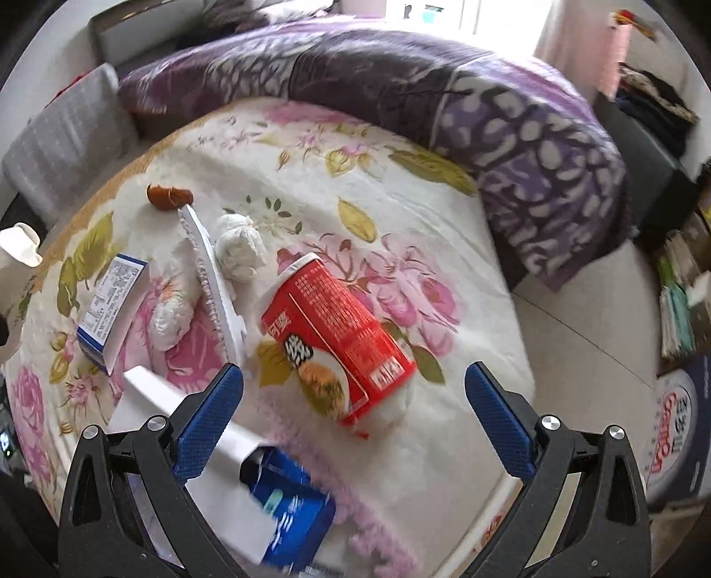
[request] What's the distance from my viewpoint to the spot at x=366, y=233?
[A] 317 millimeters
[B] 217 millimeters
[C] 149 millimeters
[reply] B
[request] What margin of depth does the spot at x=345, y=260 have over the spot at x=349, y=493?
[A] 41 millimeters
[B] 163 millimeters
[C] 82 millimeters
[reply] C
[request] How far from the camera would you say the spot at x=449, y=228 is?
[A] 236 millimeters
[B] 167 millimeters
[reply] A
[request] How much farther from the viewer is the spot at x=274, y=221 than the spot at x=251, y=266?
[A] 23 millimeters
[B] 44 millimeters
[reply] B
[request] Estimate the camera's range to the spot at x=125, y=220.
[A] 1065 millimeters
[B] 501 millimeters
[C] 235 millimeters
[reply] C
[request] Determine the distance from the spot at x=349, y=493 to the spot at x=345, y=260.
[A] 579 millimeters
[B] 160 millimeters
[C] 304 millimeters
[reply] B
